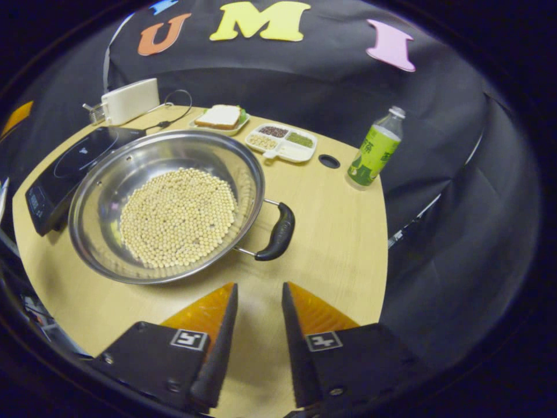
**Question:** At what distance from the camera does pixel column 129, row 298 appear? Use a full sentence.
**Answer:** The distance from the camera to pixel column 129, row 298 is 153 millimetres.

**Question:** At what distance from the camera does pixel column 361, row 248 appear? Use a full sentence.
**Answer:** The distance from the camera to pixel column 361, row 248 is 279 millimetres.

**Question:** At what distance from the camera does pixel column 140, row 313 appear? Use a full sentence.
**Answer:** The distance from the camera to pixel column 140, row 313 is 145 millimetres.

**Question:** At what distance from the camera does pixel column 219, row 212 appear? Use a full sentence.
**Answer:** The distance from the camera to pixel column 219, row 212 is 240 millimetres.

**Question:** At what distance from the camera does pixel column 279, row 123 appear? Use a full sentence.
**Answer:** The distance from the camera to pixel column 279, row 123 is 526 millimetres.

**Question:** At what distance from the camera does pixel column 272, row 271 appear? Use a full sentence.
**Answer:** The distance from the camera to pixel column 272, row 271 is 231 millimetres.

